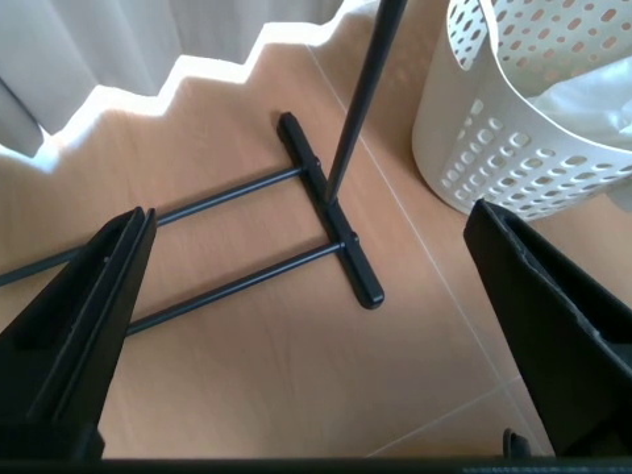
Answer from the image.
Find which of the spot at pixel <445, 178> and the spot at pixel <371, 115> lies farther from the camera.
the spot at pixel <371, 115>
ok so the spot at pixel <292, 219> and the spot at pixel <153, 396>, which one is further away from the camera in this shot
the spot at pixel <292, 219>
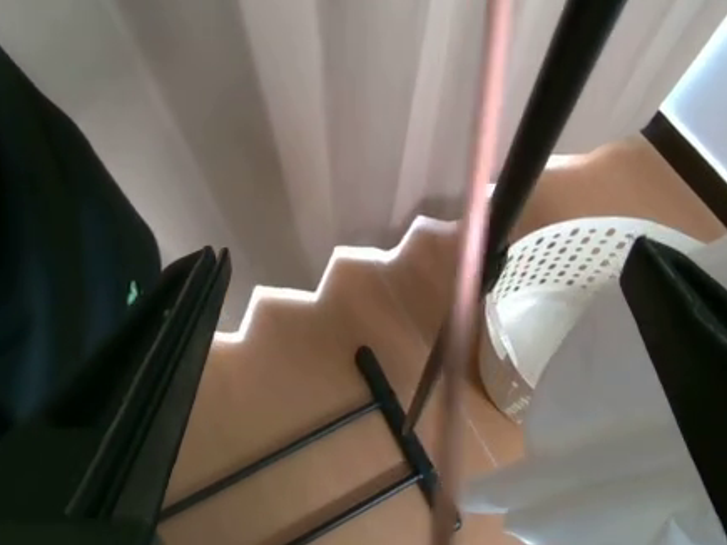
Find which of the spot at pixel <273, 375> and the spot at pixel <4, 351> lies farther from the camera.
the spot at pixel <273, 375>
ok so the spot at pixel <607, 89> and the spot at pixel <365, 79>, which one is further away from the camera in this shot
the spot at pixel <607, 89>
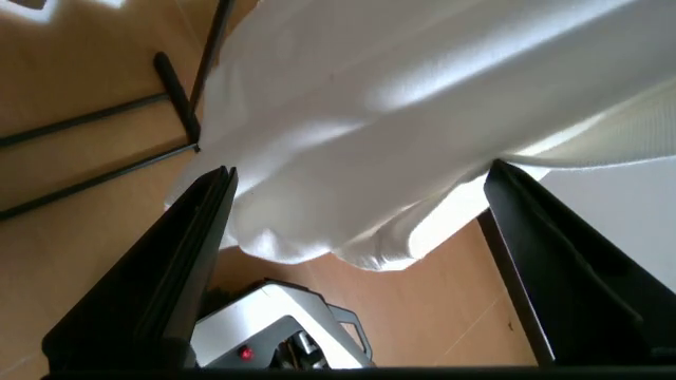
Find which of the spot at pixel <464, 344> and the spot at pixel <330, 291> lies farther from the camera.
the spot at pixel <464, 344>
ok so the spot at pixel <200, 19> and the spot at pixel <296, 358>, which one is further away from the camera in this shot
the spot at pixel <200, 19>
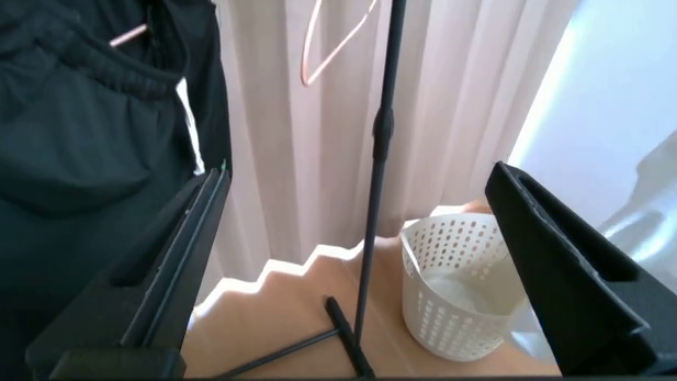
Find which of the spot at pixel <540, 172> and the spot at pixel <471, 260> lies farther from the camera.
the spot at pixel <540, 172>
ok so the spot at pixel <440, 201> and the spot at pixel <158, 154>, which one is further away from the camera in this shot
the spot at pixel <440, 201>
